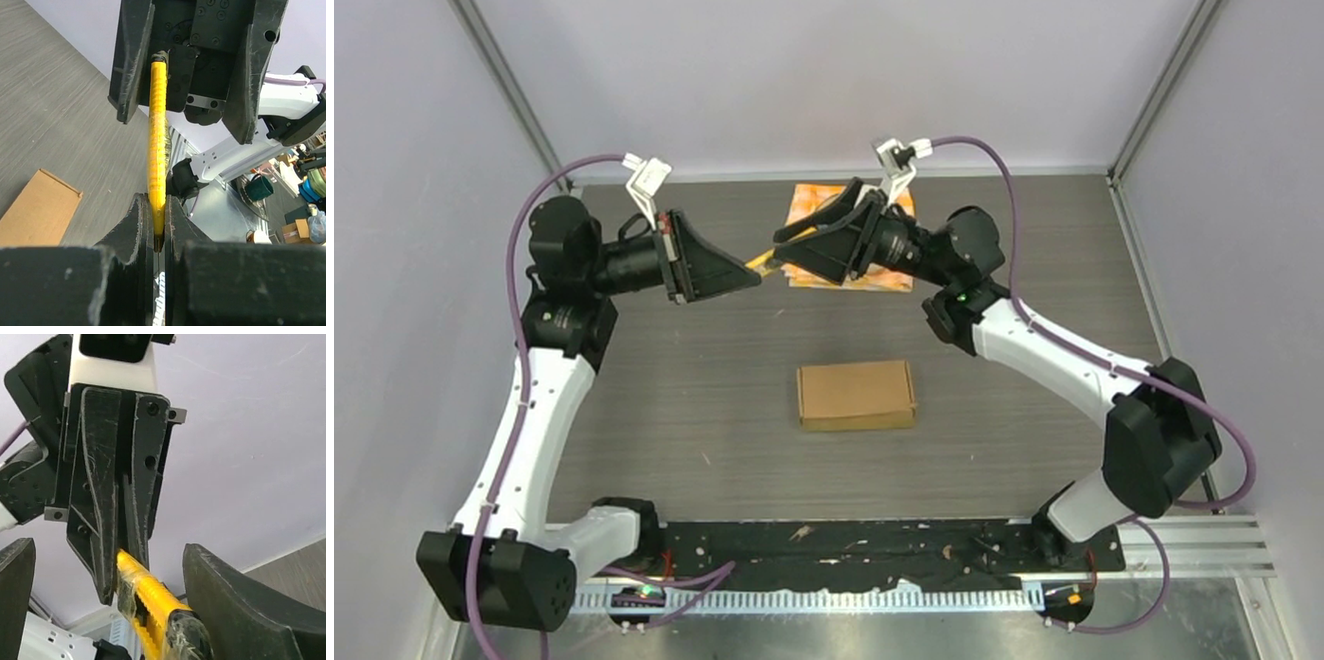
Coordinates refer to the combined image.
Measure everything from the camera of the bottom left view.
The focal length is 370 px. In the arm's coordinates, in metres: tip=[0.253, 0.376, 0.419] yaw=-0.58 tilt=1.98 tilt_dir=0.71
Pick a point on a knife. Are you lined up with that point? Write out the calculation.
Knife: pixel (165, 644)
Where the gripper would land if it went straight down: (127, 579)
Error right in the picture ≈ 0.014 m
Error up in the picture ≈ -0.051 m
Picture right, in the arm's axes = (cos(yaw), sin(yaw)) = (cos(-0.58), sin(-0.58)) = (0.836, -0.548)
Picture up, in the arm's axes = (-sin(yaw), cos(yaw)) = (0.548, 0.836)
Move = error right · picture right + error up · picture up = 0.014 · (0.836, -0.548) + (-0.051) · (0.548, 0.836) = (-0.016, -0.050) m
Goal = tip + move = (0.253, 0.376) + (-0.016, -0.050) = (0.237, 0.326) m
Length of the move = √((-0.016)² + (-0.050)²) = 0.052 m
Lined up (within 0.02 m)? 0.052 ≥ 0.02, so no
